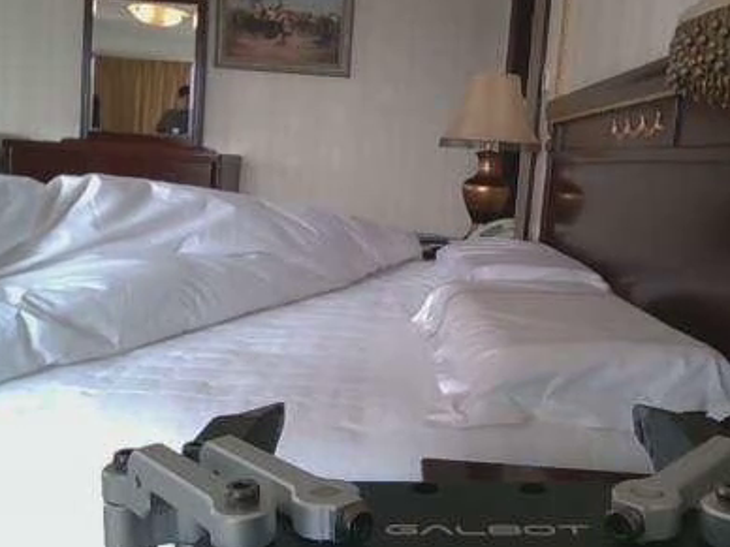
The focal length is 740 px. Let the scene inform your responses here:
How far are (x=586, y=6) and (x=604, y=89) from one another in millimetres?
665

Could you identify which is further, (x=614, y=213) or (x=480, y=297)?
(x=614, y=213)

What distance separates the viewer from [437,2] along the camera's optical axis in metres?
4.272

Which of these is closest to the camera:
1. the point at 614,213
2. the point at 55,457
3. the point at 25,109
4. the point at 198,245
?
the point at 55,457

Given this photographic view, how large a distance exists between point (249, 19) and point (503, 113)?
198.6 cm

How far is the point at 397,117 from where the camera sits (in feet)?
14.385

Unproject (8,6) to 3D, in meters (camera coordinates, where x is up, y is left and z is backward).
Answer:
(1.555, 2.062, -4.383)

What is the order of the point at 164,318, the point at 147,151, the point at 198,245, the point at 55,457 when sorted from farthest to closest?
the point at 147,151 > the point at 198,245 > the point at 164,318 > the point at 55,457

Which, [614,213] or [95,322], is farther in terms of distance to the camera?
[614,213]

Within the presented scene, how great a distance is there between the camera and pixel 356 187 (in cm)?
445.8

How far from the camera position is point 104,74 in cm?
438.3

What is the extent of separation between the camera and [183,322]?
1.391m

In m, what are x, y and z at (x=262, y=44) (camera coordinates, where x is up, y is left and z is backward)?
(1.349, 0.597, -4.345)

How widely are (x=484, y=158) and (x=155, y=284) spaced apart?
2085mm

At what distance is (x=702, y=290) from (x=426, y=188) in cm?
317.6

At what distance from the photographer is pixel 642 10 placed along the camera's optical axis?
1.865 metres

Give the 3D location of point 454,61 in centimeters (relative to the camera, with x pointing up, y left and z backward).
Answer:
(126.5, -53.2, -431.8)

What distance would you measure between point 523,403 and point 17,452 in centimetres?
63.5

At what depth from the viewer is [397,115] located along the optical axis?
4383 millimetres

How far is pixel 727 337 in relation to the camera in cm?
120.8

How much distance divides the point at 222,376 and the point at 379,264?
108.8 cm

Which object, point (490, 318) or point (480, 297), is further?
point (480, 297)

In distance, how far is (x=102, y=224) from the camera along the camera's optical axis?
1.370 m
